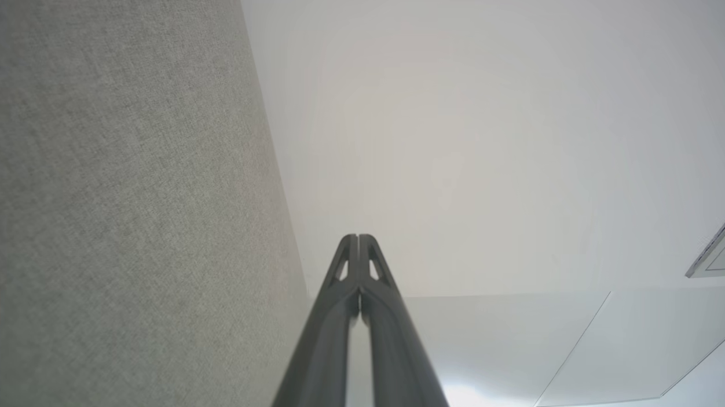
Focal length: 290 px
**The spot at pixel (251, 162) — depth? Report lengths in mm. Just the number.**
310

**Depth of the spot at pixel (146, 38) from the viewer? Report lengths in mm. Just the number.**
168

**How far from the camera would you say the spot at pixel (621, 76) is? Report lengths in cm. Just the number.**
38.9

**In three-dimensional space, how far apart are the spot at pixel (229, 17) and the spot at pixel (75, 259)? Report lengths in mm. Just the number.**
267

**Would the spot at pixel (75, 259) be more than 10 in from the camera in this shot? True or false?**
False

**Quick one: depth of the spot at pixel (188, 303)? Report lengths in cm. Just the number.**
20.0

